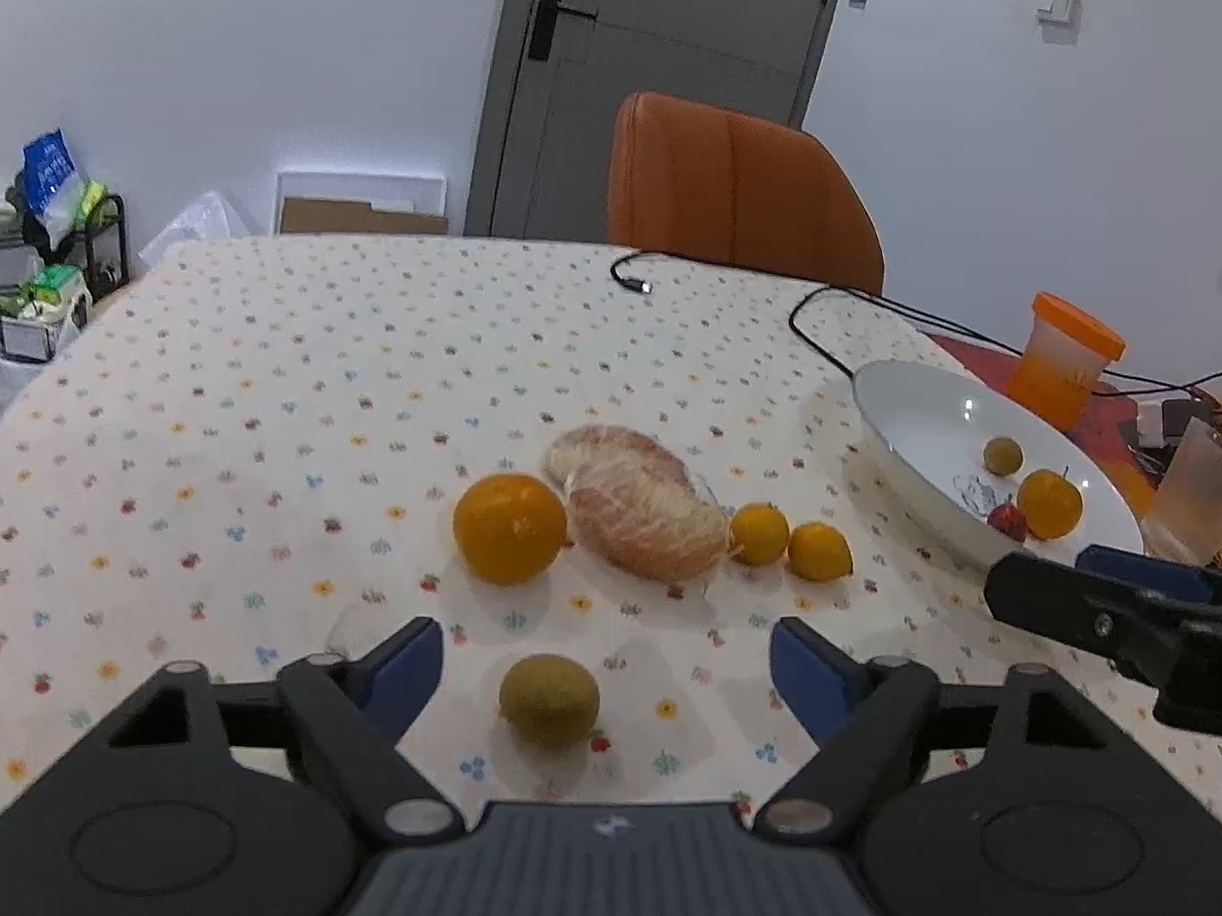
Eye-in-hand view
Horizontal move in the image needed to bring the greenish-brown fruit at pixel (546,692) to the white plate at pixel (929,421): right.
the on-screen vertical direction for getting the orange-lidded jar to the greenish-brown fruit at pixel (546,692) is down
Toward the white plate at pixel (929,421), the greenish-brown fruit at pixel (546,692) must move in the image in this vertical direction: up.
Pushing the white plate at pixel (929,421) to the greenish-brown fruit at pixel (546,692) moves it, in depth from the camera, closer
The greenish-brown fruit at pixel (546,692) sits, compared with the orange-lidded jar, to the left in the photo.
the greenish-brown fruit at pixel (546,692) is the destination; in depth from the camera, the orange-lidded jar goes closer
